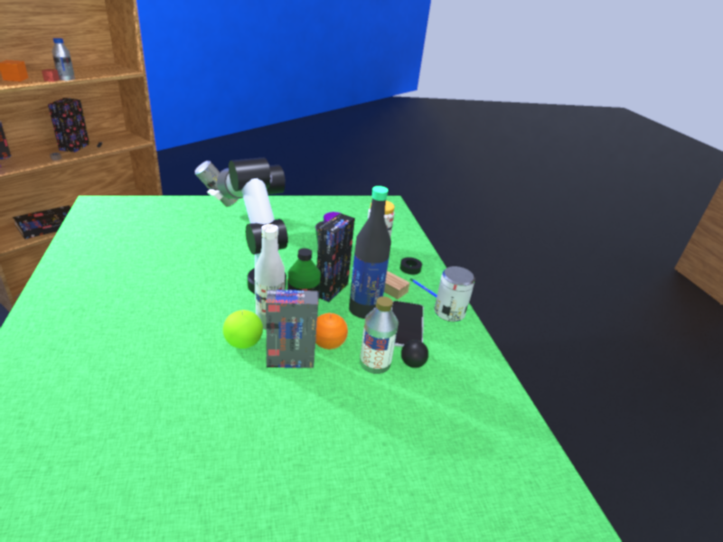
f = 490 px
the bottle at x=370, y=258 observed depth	102 centimeters
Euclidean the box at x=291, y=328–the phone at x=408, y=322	31 centimeters
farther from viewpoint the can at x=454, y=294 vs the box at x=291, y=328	the can
